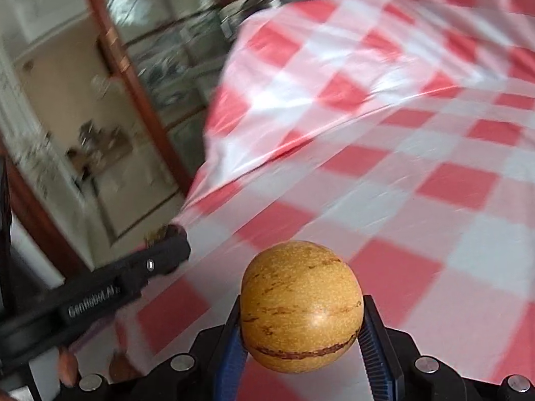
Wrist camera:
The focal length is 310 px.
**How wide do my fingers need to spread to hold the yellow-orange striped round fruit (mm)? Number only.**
40

